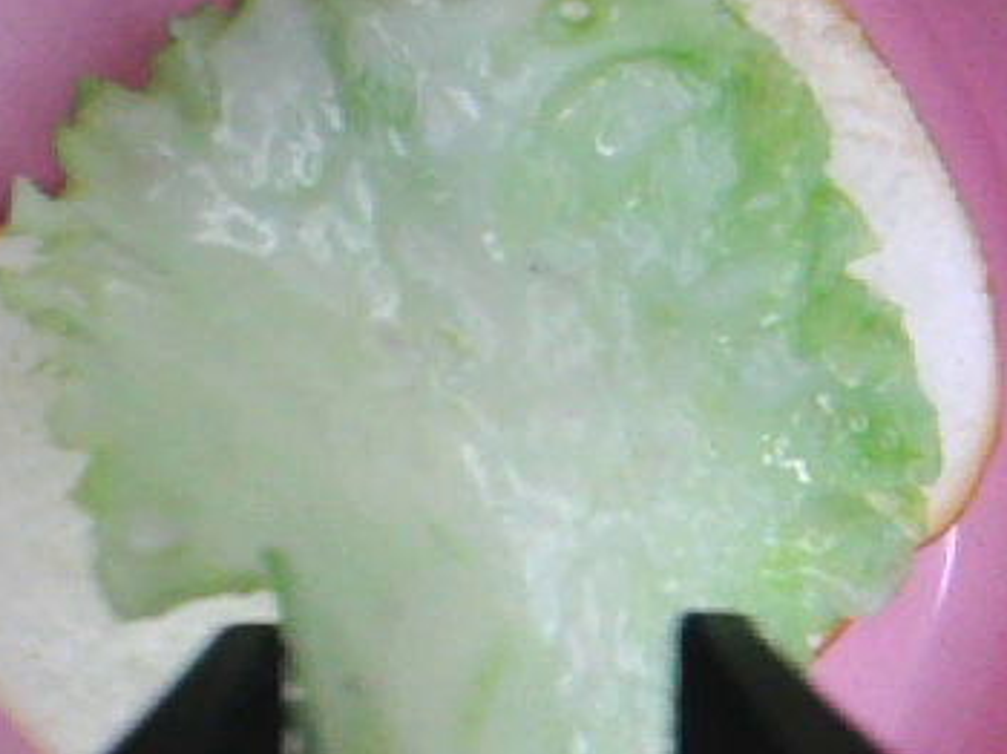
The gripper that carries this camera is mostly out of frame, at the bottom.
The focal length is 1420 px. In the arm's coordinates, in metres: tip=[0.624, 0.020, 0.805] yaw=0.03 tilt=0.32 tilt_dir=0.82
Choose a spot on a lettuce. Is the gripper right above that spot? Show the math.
Lettuce: pixel (458, 323)
Where the gripper would land: (420, 630)
Gap right in the image ≈ 0.009 m
Gap up in the image ≈ 0.029 m
Image right, in the arm's axes = (cos(yaw), sin(yaw)) = (cos(0.03), sin(0.03)) = (1.000, 0.030)
Image up, in the arm's axes = (-sin(yaw), cos(yaw)) = (-0.030, 1.000)
Move = gap right × image right + gap up × image up = 0.009 × (1.000, 0.030) + 0.029 × (-0.030, 1.000) = (0.008, 0.029) m
New position = tip + move = (0.624, 0.020) + (0.008, 0.029) = (0.632, 0.049) m
Distance to move = √(0.008² + 0.029²) = 0.030 m
Lined up (within 0.02 m)? 0.030 ≥ 0.02, so no
